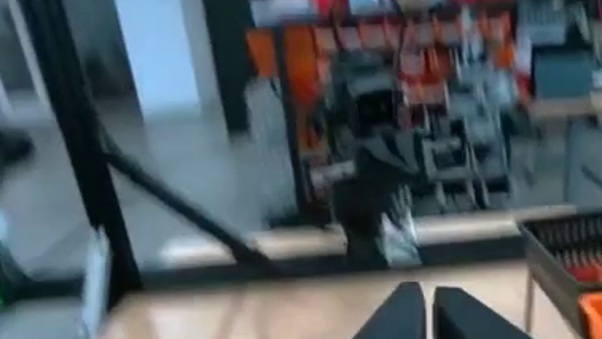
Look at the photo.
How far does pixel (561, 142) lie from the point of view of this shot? The camera is 10.4ft from pixel (561, 142).
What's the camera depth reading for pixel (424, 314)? Pixel (424, 314) sits about 0.3ft away.
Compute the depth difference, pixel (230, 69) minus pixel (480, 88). It's 5.1ft farther away.
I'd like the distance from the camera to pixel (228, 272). I'd say 2.6ft.
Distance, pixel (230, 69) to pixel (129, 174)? Around 9.9ft.
